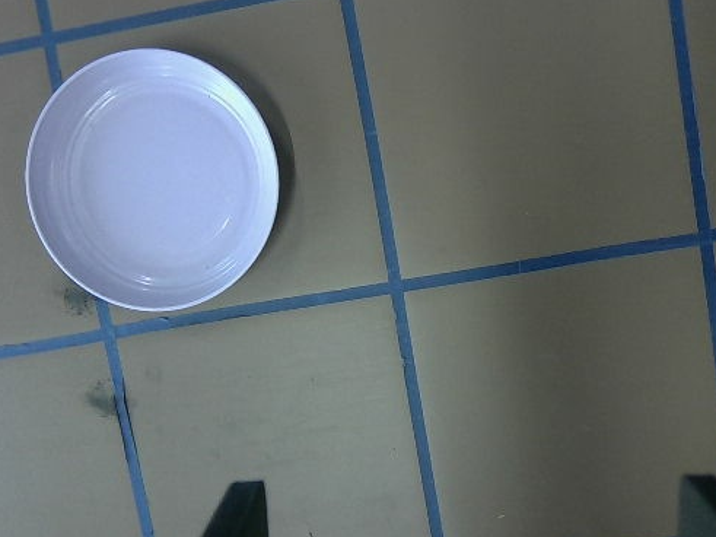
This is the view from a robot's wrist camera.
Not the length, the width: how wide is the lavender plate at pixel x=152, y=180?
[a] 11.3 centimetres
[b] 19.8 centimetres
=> [b]
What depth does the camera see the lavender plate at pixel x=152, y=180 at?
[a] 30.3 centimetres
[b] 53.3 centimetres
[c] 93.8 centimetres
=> [b]
